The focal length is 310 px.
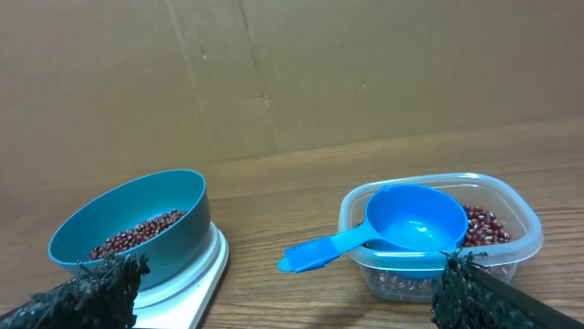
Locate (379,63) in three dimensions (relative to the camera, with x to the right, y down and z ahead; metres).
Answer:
(0.156, -0.179, 0.546)

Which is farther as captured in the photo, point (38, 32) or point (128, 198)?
point (38, 32)

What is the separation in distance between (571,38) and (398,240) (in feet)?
1.52

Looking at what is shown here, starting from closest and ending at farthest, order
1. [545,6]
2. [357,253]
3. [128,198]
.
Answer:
1. [357,253]
2. [128,198]
3. [545,6]

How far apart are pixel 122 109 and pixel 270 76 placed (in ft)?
1.12

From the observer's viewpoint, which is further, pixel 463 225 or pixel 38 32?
pixel 38 32

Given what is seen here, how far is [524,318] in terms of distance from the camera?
64 mm

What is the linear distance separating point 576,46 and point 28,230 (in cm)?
101.0

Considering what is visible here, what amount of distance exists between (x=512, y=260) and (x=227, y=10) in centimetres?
54.9

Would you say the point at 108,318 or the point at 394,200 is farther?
the point at 394,200

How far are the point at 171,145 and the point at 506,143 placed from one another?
0.65 m

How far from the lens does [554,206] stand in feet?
1.15

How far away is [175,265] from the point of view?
0.31 m

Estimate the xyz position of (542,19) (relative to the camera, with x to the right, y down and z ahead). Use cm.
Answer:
(38.8, -22.5, 47.4)

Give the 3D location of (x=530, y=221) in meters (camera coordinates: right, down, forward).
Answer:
(0.189, 0.045, 0.243)

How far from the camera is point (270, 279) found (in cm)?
34.6

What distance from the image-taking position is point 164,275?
31.2 centimetres

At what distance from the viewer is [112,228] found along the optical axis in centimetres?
39.7

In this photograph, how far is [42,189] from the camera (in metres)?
0.77

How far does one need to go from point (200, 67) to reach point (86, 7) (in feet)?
0.79

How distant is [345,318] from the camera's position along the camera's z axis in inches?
11.20

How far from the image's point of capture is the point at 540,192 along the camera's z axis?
37.6 centimetres

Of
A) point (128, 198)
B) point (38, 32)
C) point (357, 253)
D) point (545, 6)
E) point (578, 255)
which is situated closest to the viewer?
point (357, 253)
